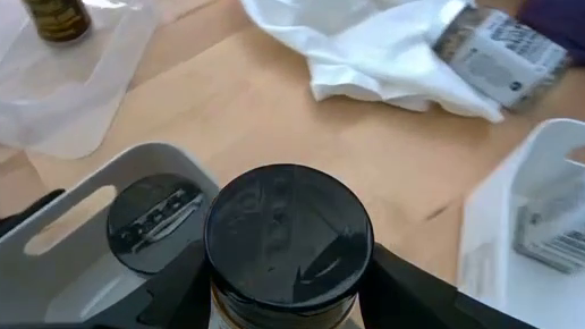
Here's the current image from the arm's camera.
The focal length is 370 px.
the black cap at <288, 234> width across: 42 mm
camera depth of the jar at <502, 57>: 297 mm
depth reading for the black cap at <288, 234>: 94 mm
